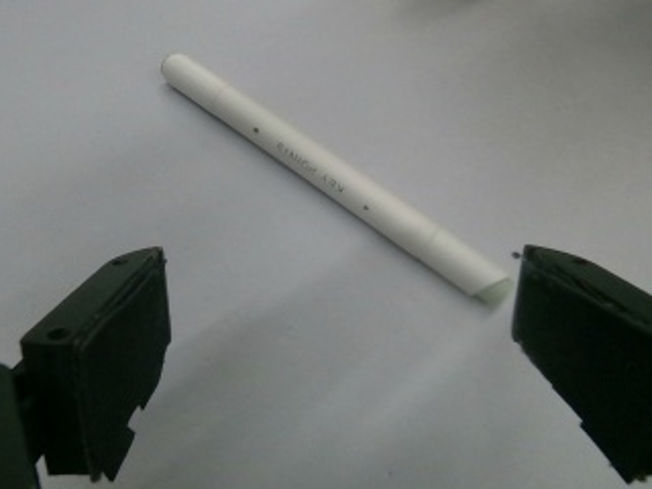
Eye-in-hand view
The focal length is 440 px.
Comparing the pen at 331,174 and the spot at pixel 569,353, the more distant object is the pen at 331,174.
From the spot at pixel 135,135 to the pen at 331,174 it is 7cm.
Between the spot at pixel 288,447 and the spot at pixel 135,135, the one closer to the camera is the spot at pixel 288,447.
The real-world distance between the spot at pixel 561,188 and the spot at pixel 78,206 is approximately 18cm.
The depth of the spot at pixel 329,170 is 15cm.
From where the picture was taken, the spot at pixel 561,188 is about 18cm away.
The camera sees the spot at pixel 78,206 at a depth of 14cm.
